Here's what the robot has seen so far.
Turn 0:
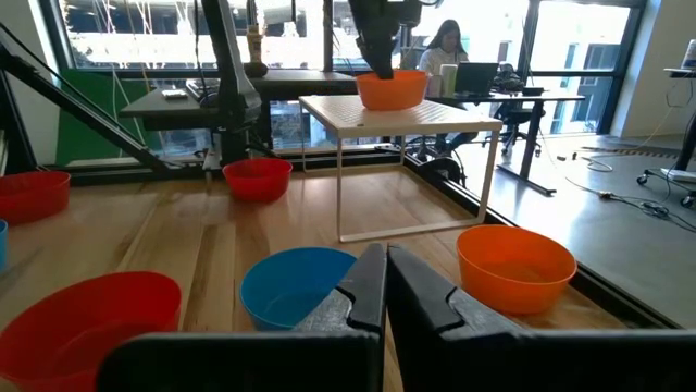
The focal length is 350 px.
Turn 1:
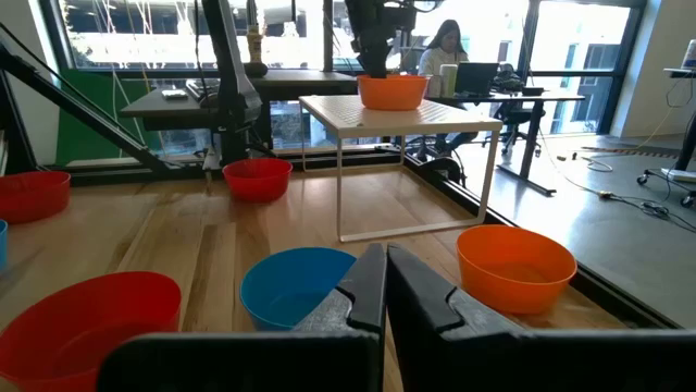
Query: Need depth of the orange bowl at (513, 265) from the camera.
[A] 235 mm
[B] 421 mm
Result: B
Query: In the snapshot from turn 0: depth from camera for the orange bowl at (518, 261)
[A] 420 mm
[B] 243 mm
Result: A
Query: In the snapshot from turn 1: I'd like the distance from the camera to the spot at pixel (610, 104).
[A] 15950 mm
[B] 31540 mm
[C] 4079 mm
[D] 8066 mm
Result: C
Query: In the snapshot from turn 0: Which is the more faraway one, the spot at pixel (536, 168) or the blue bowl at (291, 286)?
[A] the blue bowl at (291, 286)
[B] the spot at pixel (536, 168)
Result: B
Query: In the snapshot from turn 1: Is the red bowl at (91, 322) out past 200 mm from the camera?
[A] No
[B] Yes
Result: B
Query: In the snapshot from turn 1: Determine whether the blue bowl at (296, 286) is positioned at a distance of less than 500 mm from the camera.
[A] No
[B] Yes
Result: B
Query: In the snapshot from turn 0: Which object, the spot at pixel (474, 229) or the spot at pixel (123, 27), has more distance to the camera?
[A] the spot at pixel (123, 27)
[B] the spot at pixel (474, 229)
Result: A
